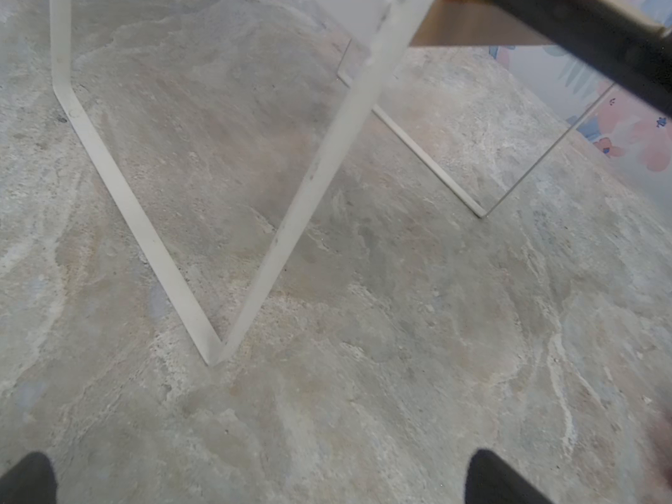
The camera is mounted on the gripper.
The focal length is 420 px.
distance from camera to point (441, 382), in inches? About 10.3 inches
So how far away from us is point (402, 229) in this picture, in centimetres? About 33.6 centimetres
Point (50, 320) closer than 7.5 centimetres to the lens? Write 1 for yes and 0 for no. 0
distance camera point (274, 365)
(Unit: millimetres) About 214 millimetres
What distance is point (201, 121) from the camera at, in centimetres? About 30.0 centimetres
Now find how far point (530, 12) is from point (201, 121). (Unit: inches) About 10.0 inches
